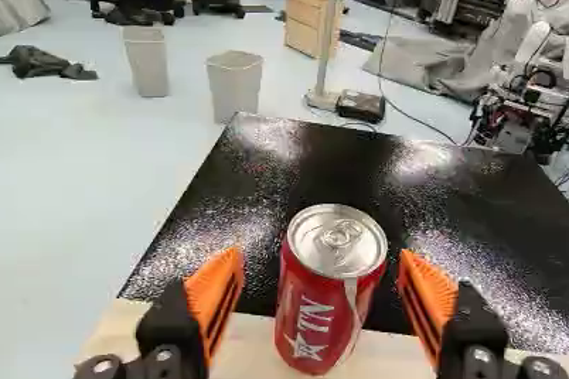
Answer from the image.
Operator: To keep the small container located at (146, 50) in the shot while discarding one half, left or right, which half goes?
Robot: Right
Operator: If the hand sits mid-frame, which side of it, left or right, has more room to spare because of the small container located at (146, 50)?
Robot: Right
